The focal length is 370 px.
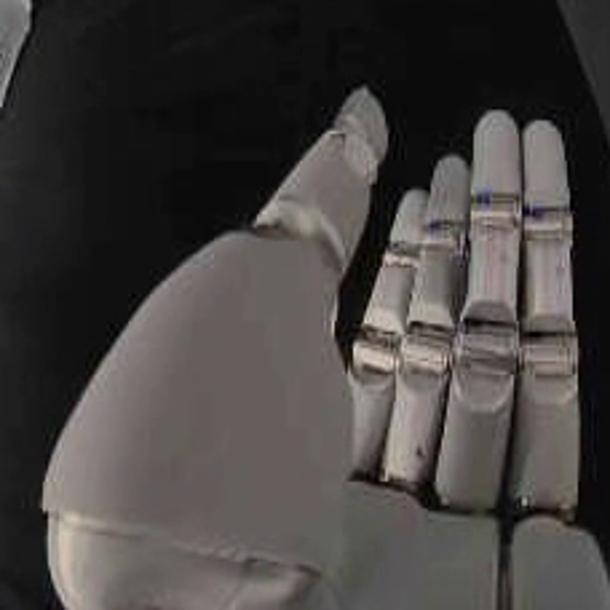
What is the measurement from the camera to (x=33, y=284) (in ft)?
2.453

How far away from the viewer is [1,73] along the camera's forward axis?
42.56 inches

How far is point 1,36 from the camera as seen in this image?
1078 millimetres

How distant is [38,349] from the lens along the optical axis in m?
0.695
